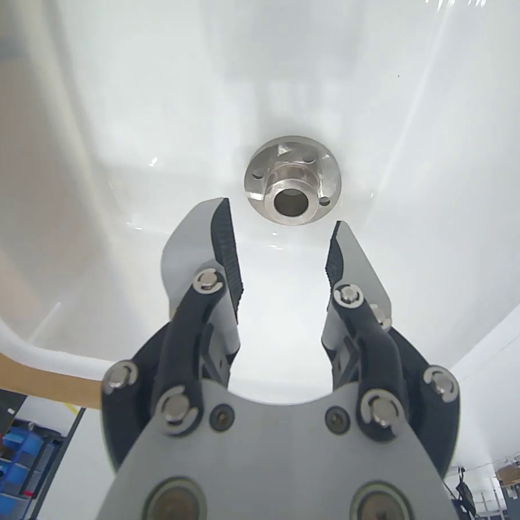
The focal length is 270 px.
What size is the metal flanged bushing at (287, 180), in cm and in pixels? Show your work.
Real size ≈ 5.5 cm
Edge pixels: (244, 180), (340, 180)
Apparent size = 340 − 244 = 96 px
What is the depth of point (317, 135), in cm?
14.5
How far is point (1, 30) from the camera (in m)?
0.108
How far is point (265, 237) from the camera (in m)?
0.193
